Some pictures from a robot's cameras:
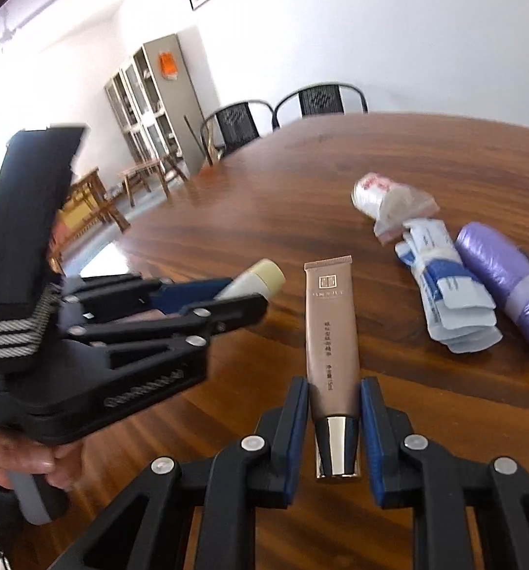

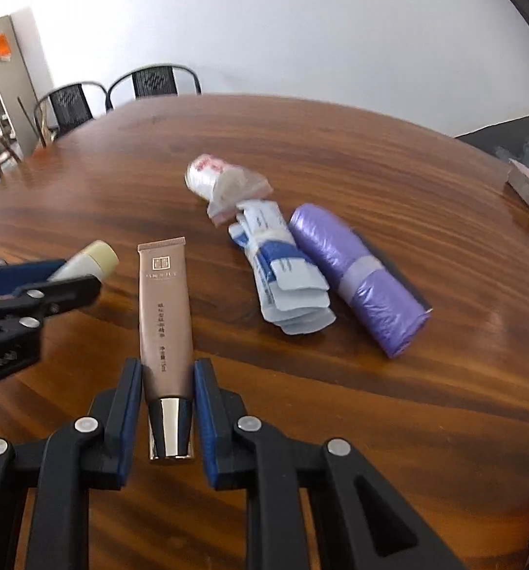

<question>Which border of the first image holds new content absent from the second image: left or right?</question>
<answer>left</answer>
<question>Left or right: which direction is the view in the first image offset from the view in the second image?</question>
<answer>left</answer>
